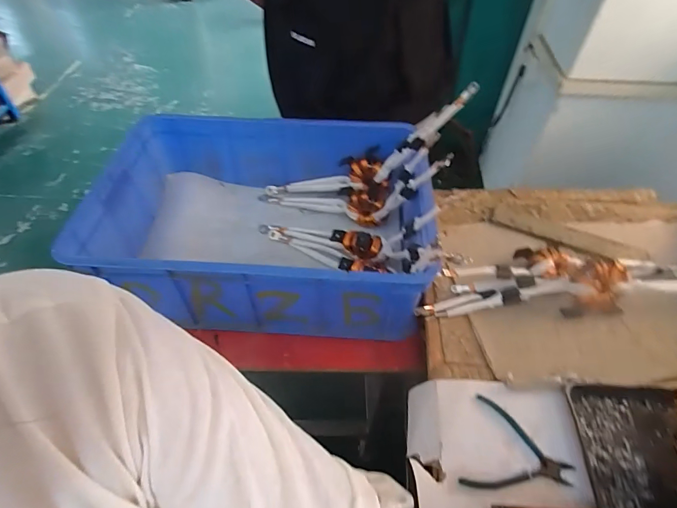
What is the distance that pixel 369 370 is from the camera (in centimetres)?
72.7

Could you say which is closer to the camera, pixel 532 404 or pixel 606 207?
pixel 532 404

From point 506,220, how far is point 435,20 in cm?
50.2

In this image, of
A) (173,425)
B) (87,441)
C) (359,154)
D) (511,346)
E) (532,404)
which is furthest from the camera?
(359,154)

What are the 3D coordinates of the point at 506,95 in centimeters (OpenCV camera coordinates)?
(70.6, -66.7, 169.2)

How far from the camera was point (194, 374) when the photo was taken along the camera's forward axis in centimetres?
20.3

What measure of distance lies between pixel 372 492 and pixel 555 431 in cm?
45.1

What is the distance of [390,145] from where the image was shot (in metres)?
0.884

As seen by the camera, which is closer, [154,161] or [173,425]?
[173,425]

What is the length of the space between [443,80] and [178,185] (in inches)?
28.12

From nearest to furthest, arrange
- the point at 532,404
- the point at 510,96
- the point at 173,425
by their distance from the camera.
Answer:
the point at 173,425 < the point at 532,404 < the point at 510,96

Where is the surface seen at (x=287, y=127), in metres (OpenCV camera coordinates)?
(-0.115, -0.281, 0.889)

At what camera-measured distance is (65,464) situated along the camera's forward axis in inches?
6.32

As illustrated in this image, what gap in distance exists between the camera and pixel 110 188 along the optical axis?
0.784 metres

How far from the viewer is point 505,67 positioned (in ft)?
5.885

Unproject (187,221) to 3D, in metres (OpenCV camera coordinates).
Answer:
(-0.351, -0.077, 0.927)

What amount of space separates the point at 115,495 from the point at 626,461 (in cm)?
65.0

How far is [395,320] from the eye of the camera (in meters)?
0.716

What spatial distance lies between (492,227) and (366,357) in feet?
1.335

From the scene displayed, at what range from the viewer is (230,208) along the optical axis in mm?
970

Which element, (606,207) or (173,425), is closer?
(173,425)

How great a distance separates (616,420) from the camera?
23.25 inches

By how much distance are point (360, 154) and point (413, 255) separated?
336 millimetres
